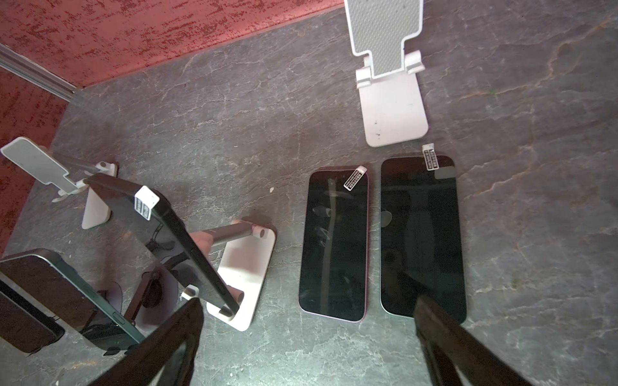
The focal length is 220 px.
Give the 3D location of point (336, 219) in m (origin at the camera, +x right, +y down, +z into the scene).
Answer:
(0.035, 0.032, 0.243)

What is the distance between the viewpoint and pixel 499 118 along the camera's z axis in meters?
0.223

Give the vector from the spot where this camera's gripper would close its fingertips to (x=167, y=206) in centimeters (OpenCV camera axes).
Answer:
(-7.9, -4.1, 2.8)

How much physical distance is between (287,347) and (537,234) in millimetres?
253

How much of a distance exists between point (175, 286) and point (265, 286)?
0.461 ft

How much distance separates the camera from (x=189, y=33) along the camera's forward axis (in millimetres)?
446

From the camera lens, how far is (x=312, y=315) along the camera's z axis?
0.231m

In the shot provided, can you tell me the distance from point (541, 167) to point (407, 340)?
0.193m

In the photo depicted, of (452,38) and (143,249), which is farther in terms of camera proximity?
(143,249)

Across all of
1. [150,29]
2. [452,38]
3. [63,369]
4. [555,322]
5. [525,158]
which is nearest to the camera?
[555,322]

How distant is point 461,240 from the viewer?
205 millimetres

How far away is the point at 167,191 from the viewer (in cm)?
35.9

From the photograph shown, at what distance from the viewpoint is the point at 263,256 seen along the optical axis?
26.2 centimetres

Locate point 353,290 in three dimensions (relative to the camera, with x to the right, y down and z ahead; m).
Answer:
(0.049, 0.095, 0.218)

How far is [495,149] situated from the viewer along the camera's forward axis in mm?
216

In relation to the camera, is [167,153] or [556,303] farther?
[167,153]

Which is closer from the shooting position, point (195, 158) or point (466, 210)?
point (466, 210)

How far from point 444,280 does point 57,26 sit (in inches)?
31.42

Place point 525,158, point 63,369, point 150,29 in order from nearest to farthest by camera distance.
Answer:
point 525,158, point 63,369, point 150,29

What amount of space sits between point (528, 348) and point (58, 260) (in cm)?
40.3

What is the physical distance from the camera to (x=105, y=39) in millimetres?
474

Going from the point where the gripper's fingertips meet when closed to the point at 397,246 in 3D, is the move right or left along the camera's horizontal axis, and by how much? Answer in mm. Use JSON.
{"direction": "right", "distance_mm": 91}

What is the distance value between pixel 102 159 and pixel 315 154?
18.49 inches

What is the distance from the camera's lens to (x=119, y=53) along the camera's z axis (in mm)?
508

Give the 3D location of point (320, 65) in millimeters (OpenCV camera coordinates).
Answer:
(23, -173, 325)

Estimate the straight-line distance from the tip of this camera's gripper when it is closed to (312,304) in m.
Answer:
0.147

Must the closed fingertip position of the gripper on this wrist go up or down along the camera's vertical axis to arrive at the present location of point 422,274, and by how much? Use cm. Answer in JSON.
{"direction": "down", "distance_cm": 2.3}
